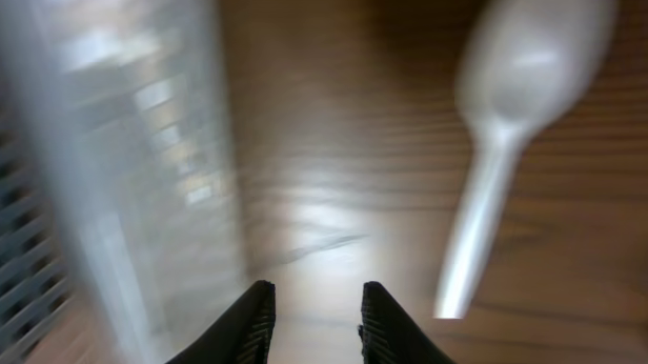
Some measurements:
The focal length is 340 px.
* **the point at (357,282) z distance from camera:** 185 mm
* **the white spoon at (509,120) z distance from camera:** 144 mm
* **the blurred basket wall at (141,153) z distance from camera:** 167 mm
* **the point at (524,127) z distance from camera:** 145 mm
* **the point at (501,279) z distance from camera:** 175 mm
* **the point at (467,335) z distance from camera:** 191 mm
